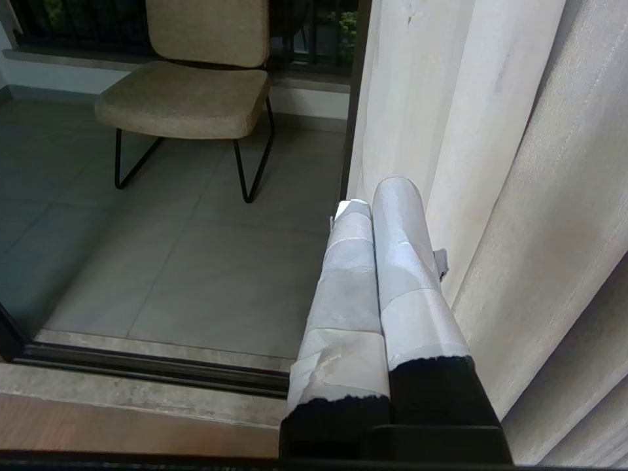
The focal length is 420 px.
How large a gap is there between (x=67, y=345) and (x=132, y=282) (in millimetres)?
296

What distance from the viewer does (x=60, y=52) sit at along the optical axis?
227.8 cm

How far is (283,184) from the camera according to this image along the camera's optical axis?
1.96 metres

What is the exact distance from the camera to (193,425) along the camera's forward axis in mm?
1160

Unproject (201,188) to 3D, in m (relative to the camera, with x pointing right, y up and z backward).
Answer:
(-0.505, 0.209, -1.924)

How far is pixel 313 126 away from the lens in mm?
2314

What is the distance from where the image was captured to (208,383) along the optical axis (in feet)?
4.07

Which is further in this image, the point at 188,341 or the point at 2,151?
the point at 2,151

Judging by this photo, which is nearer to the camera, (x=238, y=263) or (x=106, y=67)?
(x=238, y=263)

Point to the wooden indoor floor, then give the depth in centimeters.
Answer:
[48, 419], 116.7 centimeters

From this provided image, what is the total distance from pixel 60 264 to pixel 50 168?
0.64 m

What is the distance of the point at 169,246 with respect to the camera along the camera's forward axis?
66.15 inches

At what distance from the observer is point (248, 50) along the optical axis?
6.374 feet

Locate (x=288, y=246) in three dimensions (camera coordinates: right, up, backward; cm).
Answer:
(-10.0, -4.6, -169.0)

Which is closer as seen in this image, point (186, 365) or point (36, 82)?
point (186, 365)

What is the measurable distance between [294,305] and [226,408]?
42.4 centimetres

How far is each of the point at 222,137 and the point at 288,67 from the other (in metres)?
0.79

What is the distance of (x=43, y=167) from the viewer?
2.01 m
